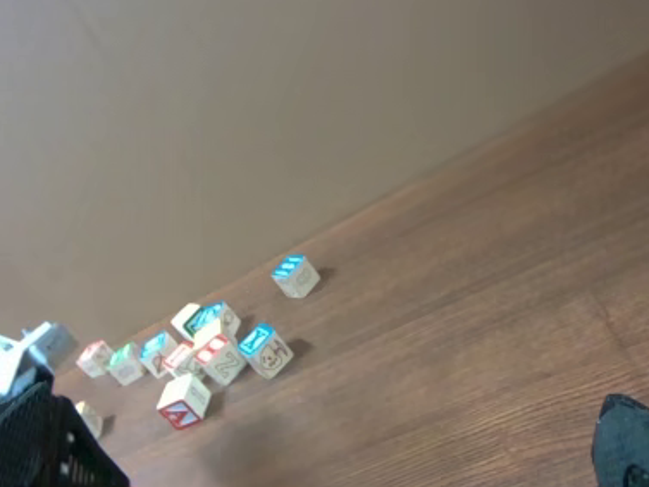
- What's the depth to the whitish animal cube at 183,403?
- Roughly 0.465 m from the viewpoint.
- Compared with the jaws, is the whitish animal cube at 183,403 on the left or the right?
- Left!
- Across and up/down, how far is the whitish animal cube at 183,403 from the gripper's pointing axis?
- You'd move 0.120 m left and 0.264 m down.
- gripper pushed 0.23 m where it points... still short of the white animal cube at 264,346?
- Yes
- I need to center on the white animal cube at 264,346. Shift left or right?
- For the white animal cube at 264,346, it's left.
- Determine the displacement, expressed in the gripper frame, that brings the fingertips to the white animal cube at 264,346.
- Move 0.052 m left, 0.217 m down and 0.301 m forward.
